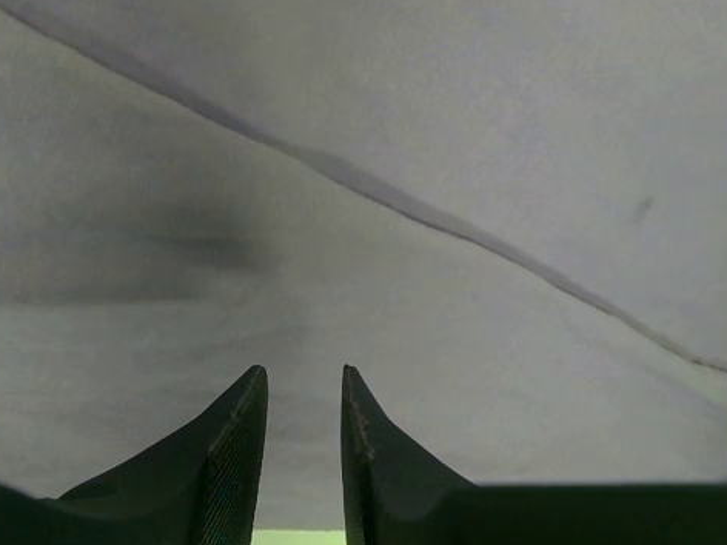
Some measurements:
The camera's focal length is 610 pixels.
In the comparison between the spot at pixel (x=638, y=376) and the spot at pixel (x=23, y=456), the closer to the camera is the spot at pixel (x=23, y=456).
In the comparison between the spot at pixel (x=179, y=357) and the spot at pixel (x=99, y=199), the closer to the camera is the spot at pixel (x=99, y=199).
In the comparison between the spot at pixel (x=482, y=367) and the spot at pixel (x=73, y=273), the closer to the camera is the spot at pixel (x=73, y=273).
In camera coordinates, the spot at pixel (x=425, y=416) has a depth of 221 millimeters.
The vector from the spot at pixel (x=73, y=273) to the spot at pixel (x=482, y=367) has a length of 143 millimeters.
